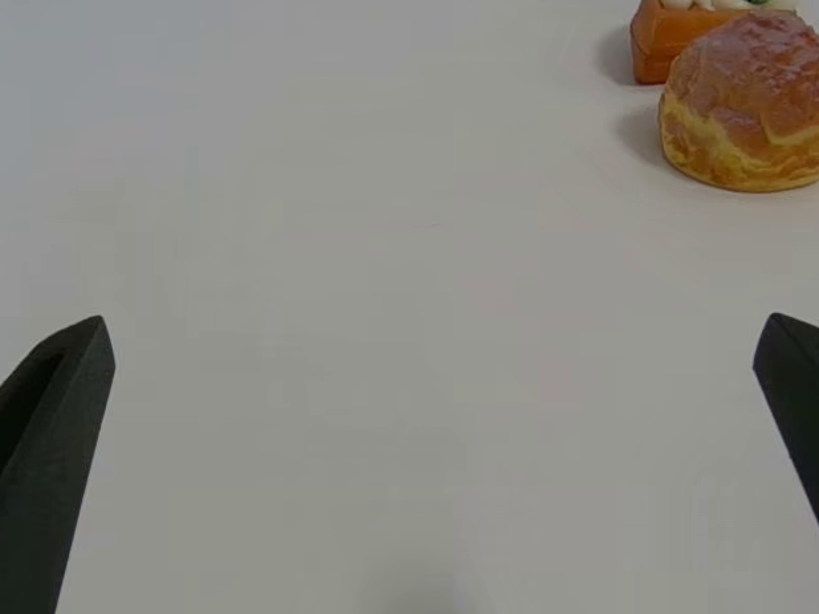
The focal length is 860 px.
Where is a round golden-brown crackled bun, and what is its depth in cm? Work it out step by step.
Location: (754, 102)
Endpoints: (754, 12), (754, 190)
Size in pixels = 190 - 12 = 178 px
Real size ≈ 6.9 cm
Depth = focal length · real size / size in pixels = 860 · 6.9 / 178 = 33.3 cm
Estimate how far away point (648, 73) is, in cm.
42.5
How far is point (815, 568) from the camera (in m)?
0.216
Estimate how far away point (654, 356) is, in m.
0.276
